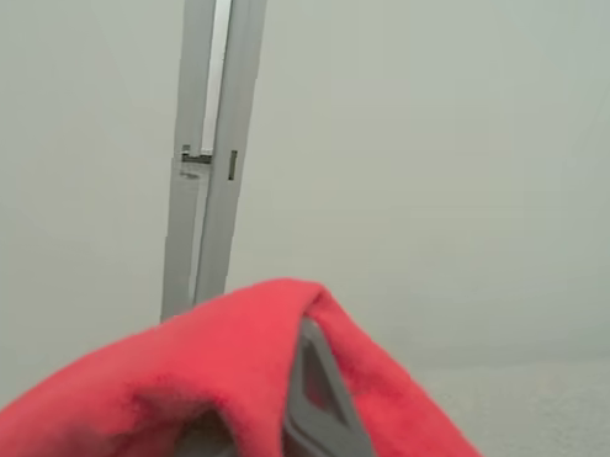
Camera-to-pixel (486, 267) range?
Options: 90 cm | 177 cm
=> 90 cm
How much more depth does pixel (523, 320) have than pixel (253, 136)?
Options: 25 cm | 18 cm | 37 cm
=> 25 cm
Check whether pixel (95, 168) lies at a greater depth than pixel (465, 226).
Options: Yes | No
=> No
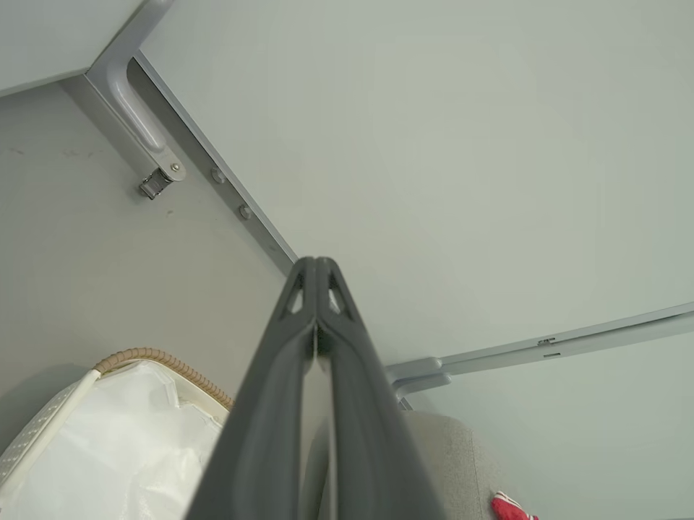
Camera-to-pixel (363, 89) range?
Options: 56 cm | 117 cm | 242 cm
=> 56 cm
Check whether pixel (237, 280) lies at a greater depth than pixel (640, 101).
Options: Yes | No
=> Yes
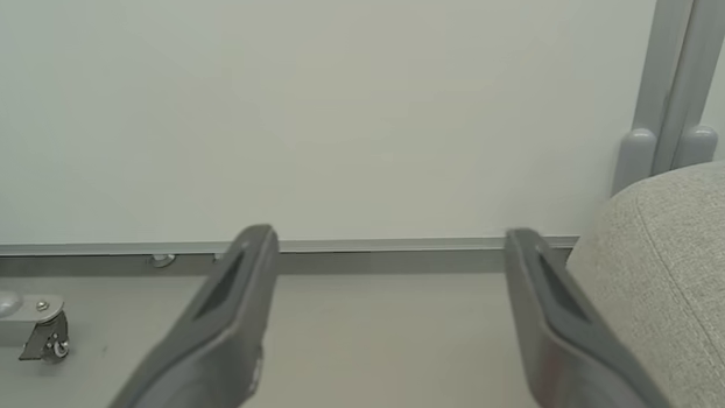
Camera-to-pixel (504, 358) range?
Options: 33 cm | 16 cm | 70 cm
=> 70 cm
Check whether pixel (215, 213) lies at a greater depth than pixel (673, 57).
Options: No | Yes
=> Yes
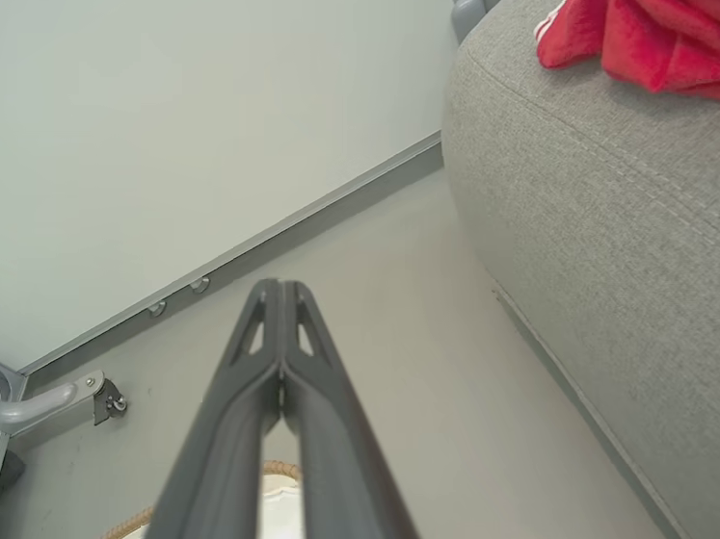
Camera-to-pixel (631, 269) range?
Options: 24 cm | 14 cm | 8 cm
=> 24 cm
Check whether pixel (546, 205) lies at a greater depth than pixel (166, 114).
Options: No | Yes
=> No
